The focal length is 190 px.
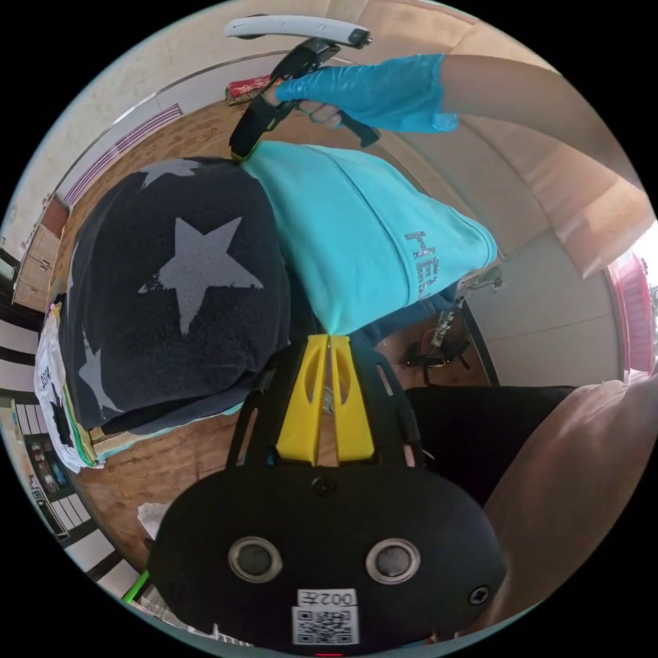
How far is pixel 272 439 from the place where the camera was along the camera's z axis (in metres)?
0.06

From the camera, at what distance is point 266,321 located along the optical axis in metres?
0.14

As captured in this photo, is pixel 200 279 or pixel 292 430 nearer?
pixel 292 430

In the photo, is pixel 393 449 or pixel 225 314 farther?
pixel 225 314

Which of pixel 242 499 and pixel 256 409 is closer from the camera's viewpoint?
pixel 242 499

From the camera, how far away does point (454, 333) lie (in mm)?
1026

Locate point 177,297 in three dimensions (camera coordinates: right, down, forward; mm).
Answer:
(-103, -25, 102)

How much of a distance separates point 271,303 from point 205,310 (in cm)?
4.7

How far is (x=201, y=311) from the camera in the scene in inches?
4.27

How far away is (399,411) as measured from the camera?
0.241 feet

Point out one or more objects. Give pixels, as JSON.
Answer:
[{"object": "folded blue long sleeve", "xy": [356, 233]}, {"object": "blue glove", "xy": [370, 96]}, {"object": "brown wooden floor", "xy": [171, 459]}]

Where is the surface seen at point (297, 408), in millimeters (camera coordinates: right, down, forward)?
(-15, 30, 76)

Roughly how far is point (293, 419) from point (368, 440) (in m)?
0.03

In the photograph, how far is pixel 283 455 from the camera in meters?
0.06

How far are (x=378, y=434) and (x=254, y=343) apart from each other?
0.10m

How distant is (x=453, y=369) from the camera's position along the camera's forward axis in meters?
1.06

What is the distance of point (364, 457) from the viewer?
60 mm
